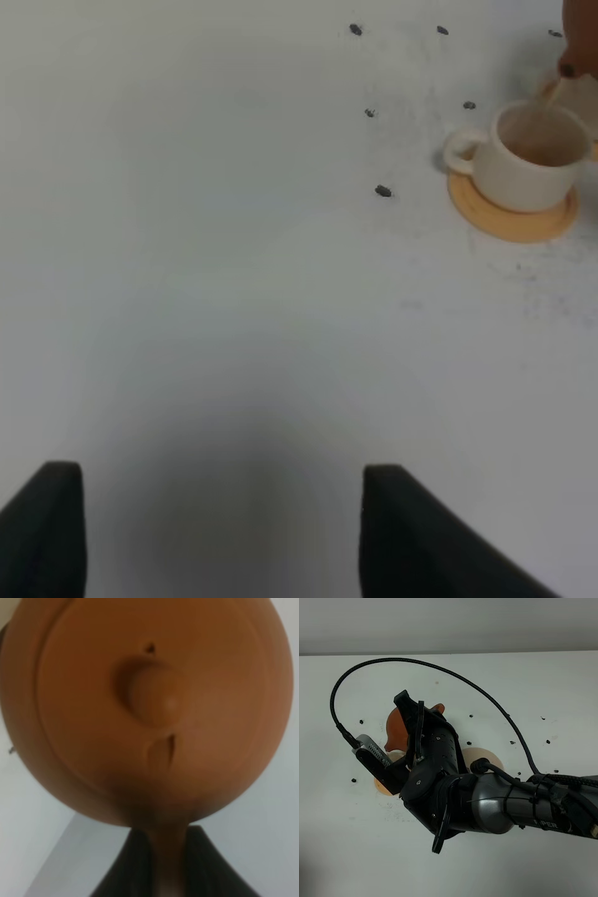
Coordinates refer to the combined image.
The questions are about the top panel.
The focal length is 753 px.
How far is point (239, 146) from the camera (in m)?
0.448
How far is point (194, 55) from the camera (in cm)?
48.8
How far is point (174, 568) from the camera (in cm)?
32.0
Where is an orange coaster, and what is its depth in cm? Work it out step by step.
Position in the image: (513, 216)
Endpoints: (452, 202), (573, 221)
Size in the image = √((573 - 452)² + (221 - 202)²) = 122 px
Physical size ≈ 6.8 cm
Distance from the camera = focal length · physical size / size in the image = 753 · 6.8 / 122 = 42.0 cm
